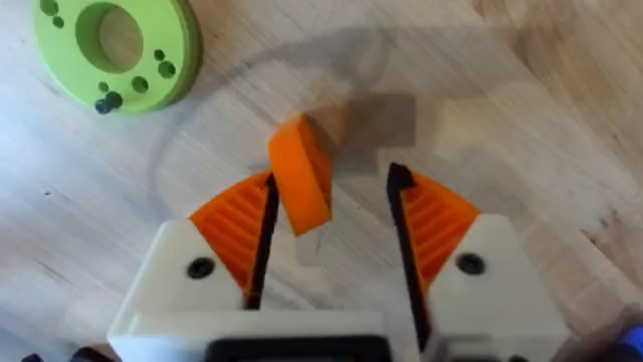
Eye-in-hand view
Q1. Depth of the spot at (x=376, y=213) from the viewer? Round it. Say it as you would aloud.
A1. twenty-seven centimetres

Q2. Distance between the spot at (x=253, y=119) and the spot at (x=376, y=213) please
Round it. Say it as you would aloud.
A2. eleven centimetres

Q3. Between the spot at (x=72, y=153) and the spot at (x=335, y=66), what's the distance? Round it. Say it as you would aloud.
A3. nineteen centimetres

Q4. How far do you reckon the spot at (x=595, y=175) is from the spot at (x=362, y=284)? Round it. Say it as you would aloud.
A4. nineteen centimetres

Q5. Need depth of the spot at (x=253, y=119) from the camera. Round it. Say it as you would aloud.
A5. twenty-five centimetres

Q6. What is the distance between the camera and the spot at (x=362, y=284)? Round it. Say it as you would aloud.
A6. twenty-nine centimetres

